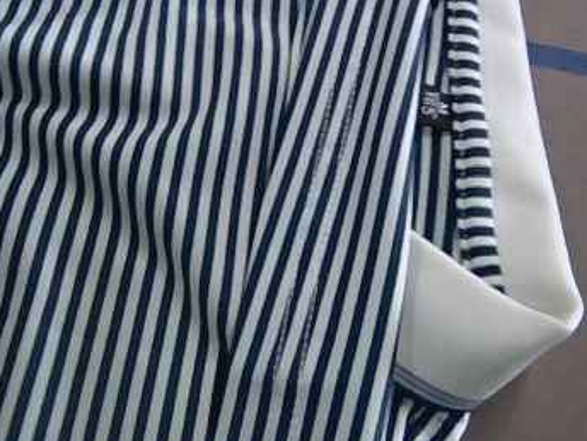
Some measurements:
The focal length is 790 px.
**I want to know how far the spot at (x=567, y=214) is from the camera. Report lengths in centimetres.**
I'd estimate 25.6 cm.

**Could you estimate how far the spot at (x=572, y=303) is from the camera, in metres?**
Its depth is about 0.220 m.

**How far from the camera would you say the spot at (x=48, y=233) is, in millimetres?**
That's 223 mm.

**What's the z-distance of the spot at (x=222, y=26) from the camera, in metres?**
Looks like 0.258 m.

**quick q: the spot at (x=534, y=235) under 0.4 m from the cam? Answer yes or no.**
yes

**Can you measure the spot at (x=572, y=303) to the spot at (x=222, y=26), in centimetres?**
About 13.7 cm.

